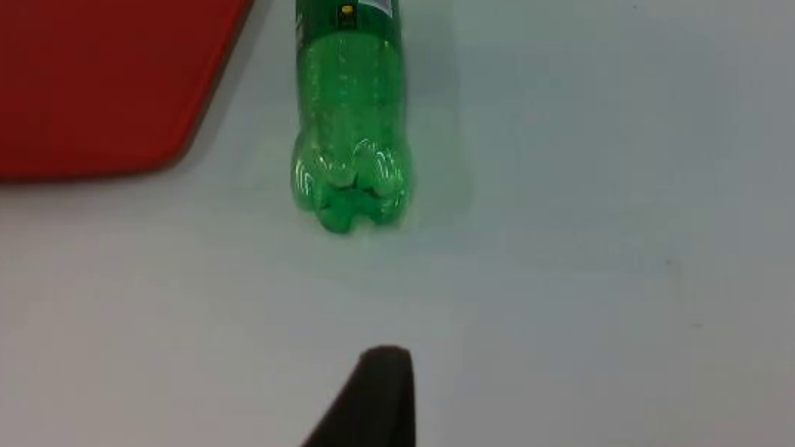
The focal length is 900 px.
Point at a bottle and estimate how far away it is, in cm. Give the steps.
Position in the image: (351, 169)
Edges: (296, 68), (403, 68)
Size in the image = 403 − 296 = 107 px
True size ≈ 5.8 cm
Distance = focal length × true size / size in the image = 900 × 5.8 / 107 = 48.8 cm
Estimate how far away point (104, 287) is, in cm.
46.1
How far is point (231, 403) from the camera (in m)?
0.416
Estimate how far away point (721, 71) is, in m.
0.540
